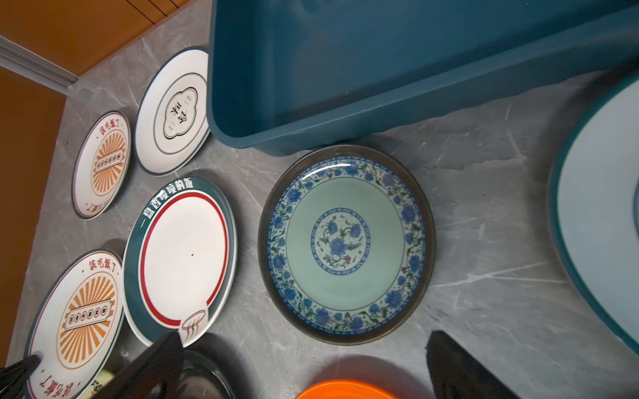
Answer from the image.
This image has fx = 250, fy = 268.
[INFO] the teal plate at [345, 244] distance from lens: 220 millimeters
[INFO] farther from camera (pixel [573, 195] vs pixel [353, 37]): Pixel [353, 37]
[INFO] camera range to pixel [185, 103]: 356 millimeters
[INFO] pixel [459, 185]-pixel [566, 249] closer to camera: Pixel [566, 249]
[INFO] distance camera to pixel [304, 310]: 217 millimeters
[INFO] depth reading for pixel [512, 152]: 187 millimeters
